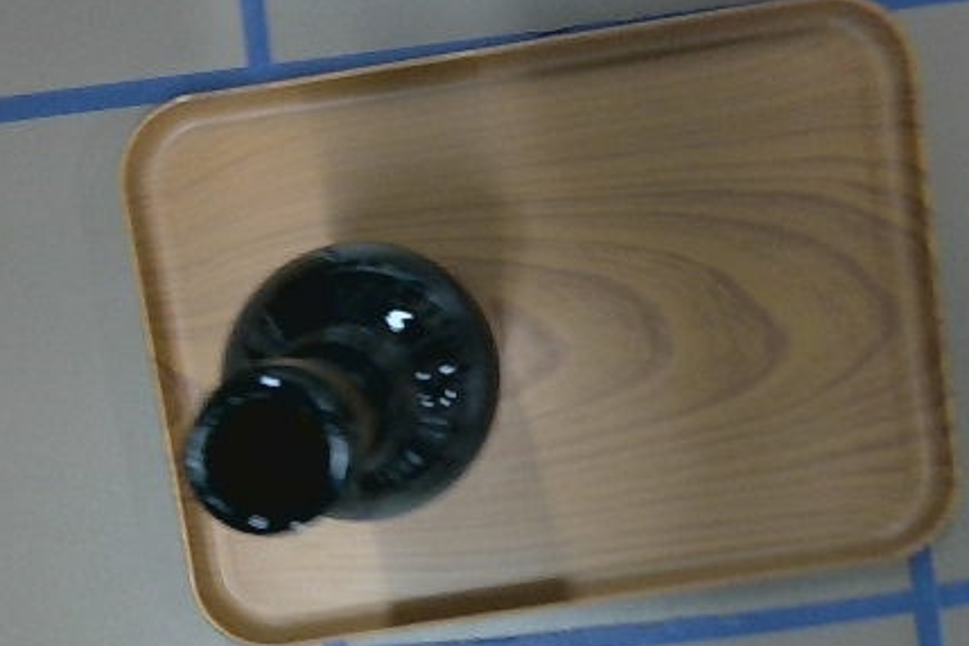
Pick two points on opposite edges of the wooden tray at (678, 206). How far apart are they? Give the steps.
Real span ≈ 22.2 cm
Edges: (506, 47), (587, 595)
Span in the image = √((587 - 506)² + (595 - 47)²) = 554 px
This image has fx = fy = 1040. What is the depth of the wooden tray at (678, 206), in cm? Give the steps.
Distance = focal length × real span / span in the image = 1040 × 22.2 / 554 = 41.7 cm
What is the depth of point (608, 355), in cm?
41.9
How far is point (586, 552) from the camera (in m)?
0.427
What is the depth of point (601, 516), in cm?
42.6
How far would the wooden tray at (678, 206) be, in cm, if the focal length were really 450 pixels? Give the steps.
Distance = focal length × real span / span in the image = 450 × 22.2 / 554 = 18.0 cm
